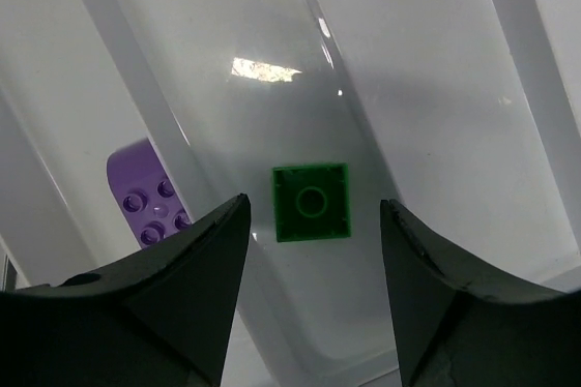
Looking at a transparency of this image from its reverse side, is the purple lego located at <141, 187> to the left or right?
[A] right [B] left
A

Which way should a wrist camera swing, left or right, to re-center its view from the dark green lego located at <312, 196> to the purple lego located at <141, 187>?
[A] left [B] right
A

